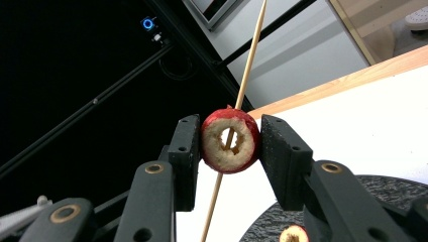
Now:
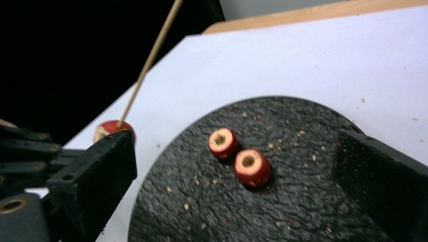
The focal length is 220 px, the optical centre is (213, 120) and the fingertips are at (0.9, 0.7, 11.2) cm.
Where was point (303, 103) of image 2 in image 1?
[379, 181]
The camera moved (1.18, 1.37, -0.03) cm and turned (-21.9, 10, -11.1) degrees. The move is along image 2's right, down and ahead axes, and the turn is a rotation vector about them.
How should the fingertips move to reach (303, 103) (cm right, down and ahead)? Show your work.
In image 1: (379, 181)
Lens distortion: small, but there's too little parallax to triangulate reliably
Depth ≈ 20.7 cm
Right of the camera = (x - centre x) × depth / focal length = (303 - 213) × 20.7 / 220 = 8.5 cm
Down from the camera = (y - centre y) × depth / focal length = (103 - 120) × 20.7 / 220 = -1.6 cm
Offset = (right, down, depth) - fingertips = (8.5, -1.6, 20.7) - (0.9, 0.7, 11.2) = (7.6, -2.3, 9.5) cm
Would closing now pinch that exact spot? no
